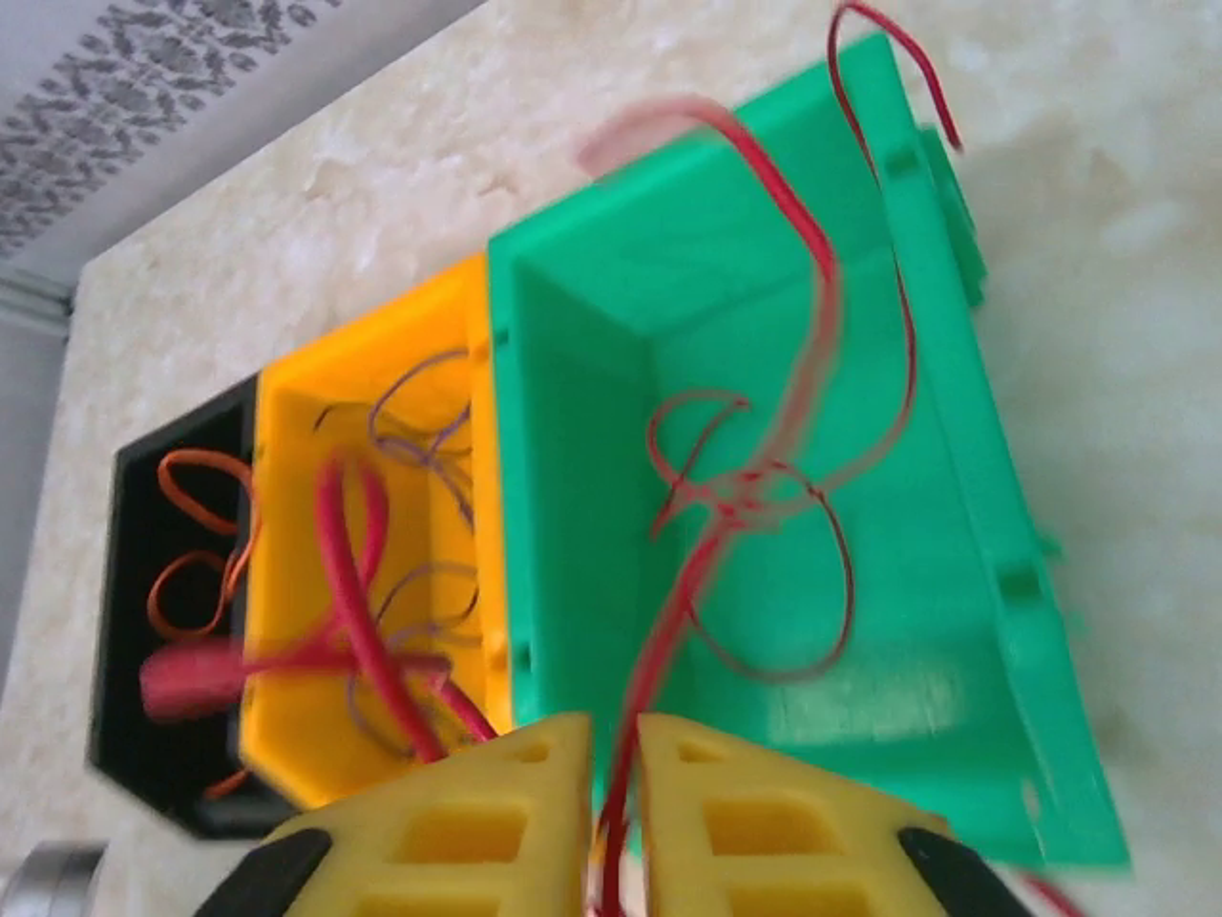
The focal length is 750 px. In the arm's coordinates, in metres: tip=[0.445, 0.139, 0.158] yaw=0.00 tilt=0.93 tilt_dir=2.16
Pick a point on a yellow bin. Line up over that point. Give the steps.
Yellow bin: at (316, 383)
Where the gripper would land: (921, 709)
Error right in the picture ≈ -0.191 m
Error up in the picture ≈ 0.118 m
Picture right, in the arm's axes = (cos(yaw), sin(yaw)) = (cos(0.00), sin(0.00)) = (1.000, 0.000)
Picture up, in the arm's axes = (-sin(yaw), cos(yaw)) = (0.000, 1.000)
Move = error right · picture right + error up · picture up = -0.191 · (1.000, 0.000) + 0.118 · (0.000, 1.000) = (-0.191, 0.118) m
Goal = tip + move = (0.445, 0.139) + (-0.191, 0.118) = (0.254, 0.257) m
Distance to move = √((-0.191)² + 0.118²) = 0.225 m
Lined up to begin with (within 0.02 m)? 0.225 ≥ 0.02, so no
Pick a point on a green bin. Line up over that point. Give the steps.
Green bin: at (955, 402)
Where the gripper would land: (921, 709)
Error right in the picture ≈ 0.032 m
Error up in the picture ≈ 0.059 m
Picture right, in the arm's axes = (cos(yaw), sin(yaw)) = (cos(0.00), sin(0.00)) = (1.000, 0.000)
Picture up, in the arm's axes = (-sin(yaw), cos(yaw)) = (0.000, 1.000)
Move = error right · picture right + error up · picture up = 0.032 · (1.000, 0.000) + 0.059 · (0.000, 1.000) = (0.032, 0.059) m
Goal = tip + move = (0.445, 0.139) + (0.032, 0.059) = (0.477, 0.198) m
Distance to move = √(0.032² + 0.059²) = 0.067 m
Lined up to begin with (within 0.02 m)? 0.067 ≥ 0.02, so no
